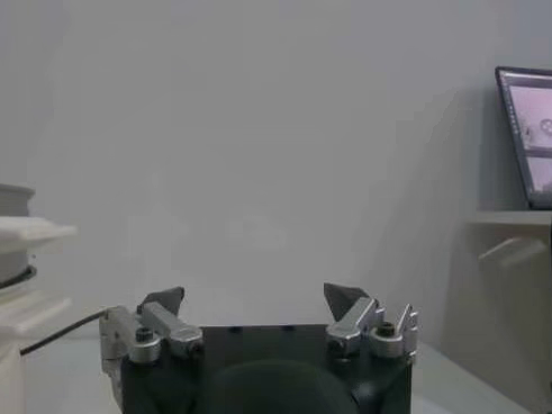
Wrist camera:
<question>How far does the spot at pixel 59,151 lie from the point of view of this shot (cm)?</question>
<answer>55 centimetres</answer>
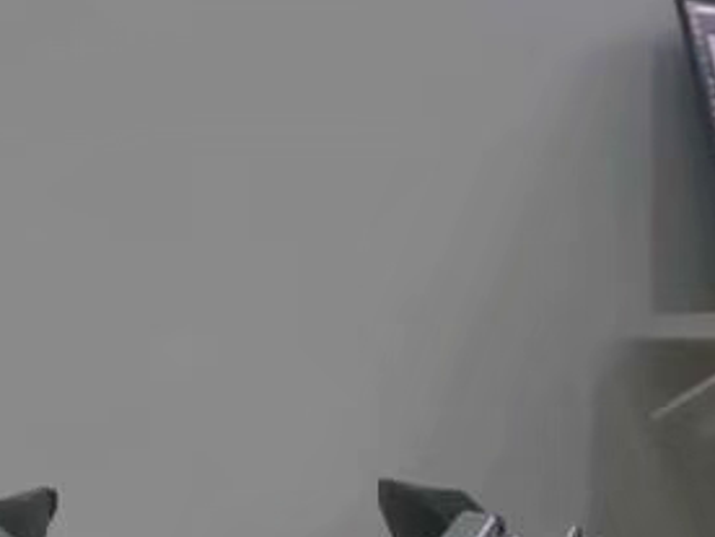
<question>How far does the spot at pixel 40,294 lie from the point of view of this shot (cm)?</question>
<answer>55 centimetres</answer>
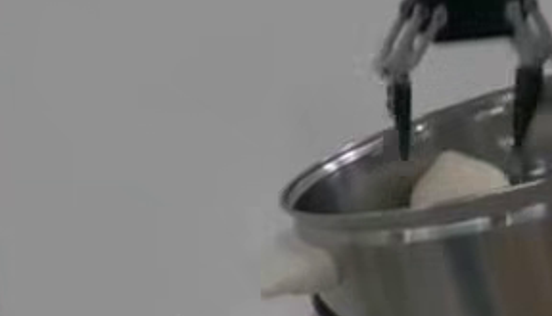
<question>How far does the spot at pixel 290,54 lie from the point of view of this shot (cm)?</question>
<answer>67 centimetres</answer>
